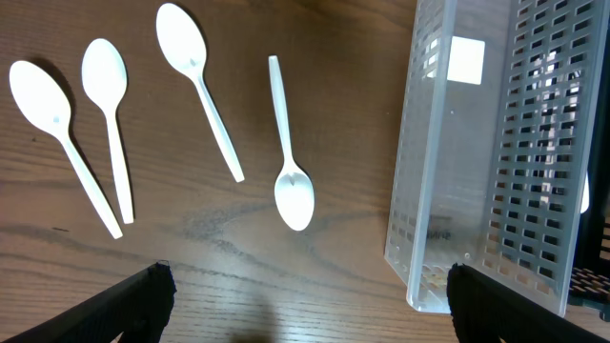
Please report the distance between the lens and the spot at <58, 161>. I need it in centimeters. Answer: Estimated at 27.6 centimeters.
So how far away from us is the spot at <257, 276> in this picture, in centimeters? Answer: It's 30.3 centimeters away.
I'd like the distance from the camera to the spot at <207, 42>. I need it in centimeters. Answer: I'd say 28.7 centimeters.
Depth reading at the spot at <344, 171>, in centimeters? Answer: Maybe 30.9 centimeters.
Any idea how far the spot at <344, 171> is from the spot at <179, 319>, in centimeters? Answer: About 21.5 centimeters apart.
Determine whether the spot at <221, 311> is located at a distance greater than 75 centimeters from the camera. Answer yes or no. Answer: no
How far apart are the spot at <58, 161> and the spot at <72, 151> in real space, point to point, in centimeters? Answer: Just about 1.6 centimeters.
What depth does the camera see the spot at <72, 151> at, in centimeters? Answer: It's about 27.5 centimeters away.
